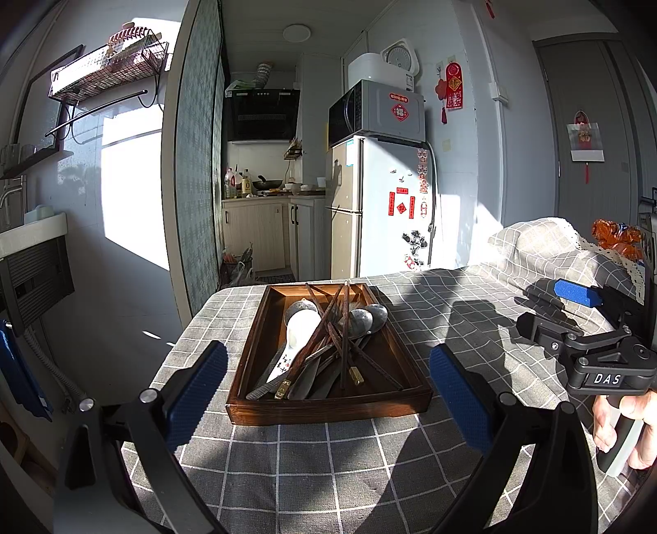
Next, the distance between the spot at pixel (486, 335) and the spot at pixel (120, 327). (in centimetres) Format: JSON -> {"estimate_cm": 93.9}
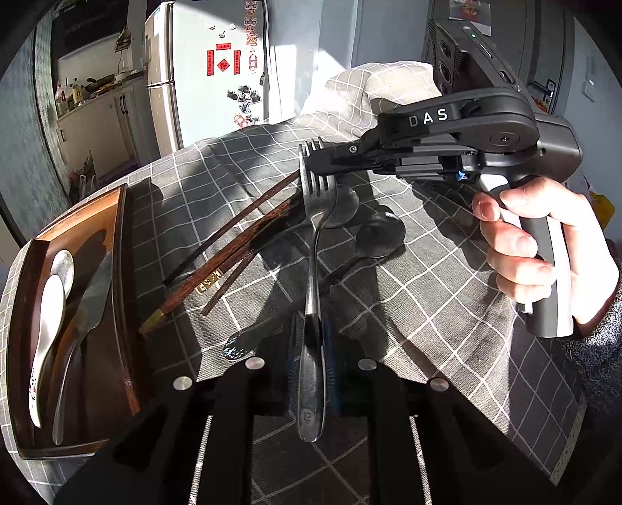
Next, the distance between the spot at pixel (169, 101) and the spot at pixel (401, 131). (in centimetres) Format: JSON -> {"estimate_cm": 79.3}
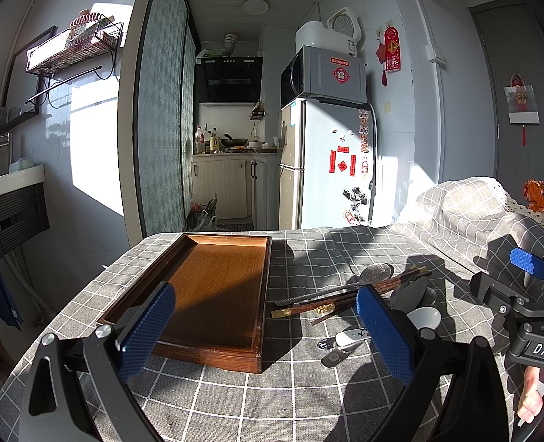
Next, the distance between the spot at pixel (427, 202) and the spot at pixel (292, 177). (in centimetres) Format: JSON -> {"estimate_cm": 59.0}
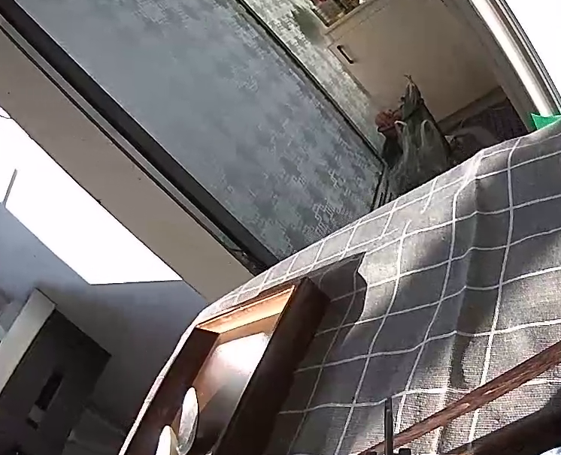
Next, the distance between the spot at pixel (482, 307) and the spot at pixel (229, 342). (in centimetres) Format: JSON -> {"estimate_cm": 24.7}
